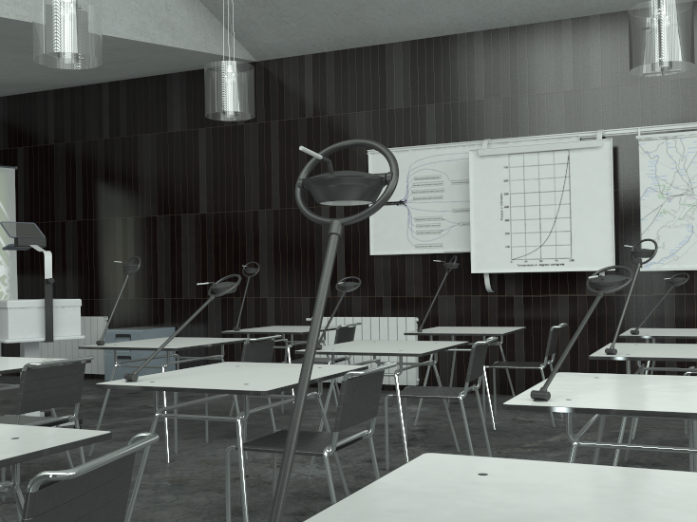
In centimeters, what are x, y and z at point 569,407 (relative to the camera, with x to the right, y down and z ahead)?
(60, 40, 227)

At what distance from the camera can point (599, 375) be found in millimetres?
3042

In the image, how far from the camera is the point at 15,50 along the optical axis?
6.75 m

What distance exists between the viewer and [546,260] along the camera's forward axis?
7.05 m

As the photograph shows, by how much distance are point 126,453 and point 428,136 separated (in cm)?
647

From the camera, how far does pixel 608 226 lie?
686cm

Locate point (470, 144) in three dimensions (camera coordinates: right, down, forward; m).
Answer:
(1.09, -1.04, 7.53)

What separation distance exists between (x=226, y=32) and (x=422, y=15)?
1.87 meters

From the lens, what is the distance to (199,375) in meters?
3.23

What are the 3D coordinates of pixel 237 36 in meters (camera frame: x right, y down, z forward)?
(-1.06, -2.15, 8.11)

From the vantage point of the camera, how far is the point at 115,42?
6.72 meters

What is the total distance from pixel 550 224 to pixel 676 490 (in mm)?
5841

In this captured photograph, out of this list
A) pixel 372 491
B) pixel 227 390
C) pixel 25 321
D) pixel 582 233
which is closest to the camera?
pixel 372 491

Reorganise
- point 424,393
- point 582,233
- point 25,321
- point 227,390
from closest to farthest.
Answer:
point 227,390 < point 424,393 < point 25,321 < point 582,233

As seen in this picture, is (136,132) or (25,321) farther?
(136,132)

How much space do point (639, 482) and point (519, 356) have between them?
6.03 metres

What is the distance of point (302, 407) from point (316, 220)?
0.26 meters

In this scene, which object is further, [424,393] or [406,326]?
[406,326]

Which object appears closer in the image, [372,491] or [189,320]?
[372,491]

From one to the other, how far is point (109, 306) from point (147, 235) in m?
0.90

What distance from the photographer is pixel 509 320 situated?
738cm

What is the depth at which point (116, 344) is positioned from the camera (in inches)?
199

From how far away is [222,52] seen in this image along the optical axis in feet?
26.0
